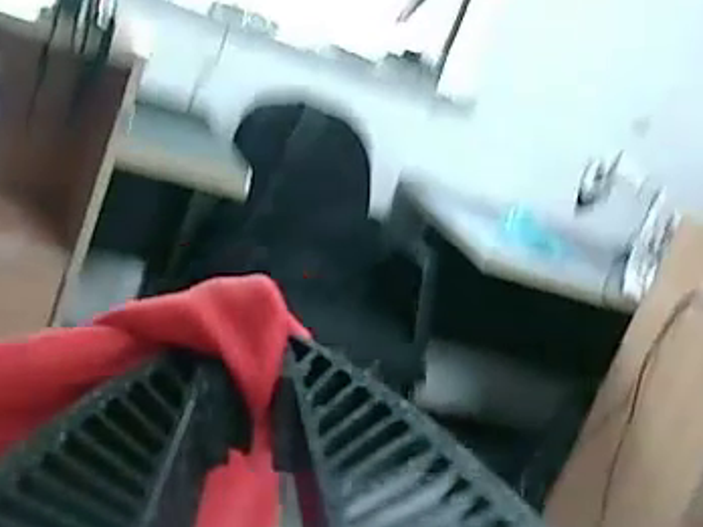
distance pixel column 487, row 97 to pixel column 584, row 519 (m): 1.01
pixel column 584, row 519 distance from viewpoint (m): 1.94
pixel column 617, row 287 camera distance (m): 2.01
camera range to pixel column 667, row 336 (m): 1.78
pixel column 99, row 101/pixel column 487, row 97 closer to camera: pixel column 99, row 101
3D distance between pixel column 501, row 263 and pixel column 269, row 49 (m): 0.74
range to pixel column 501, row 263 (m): 1.88
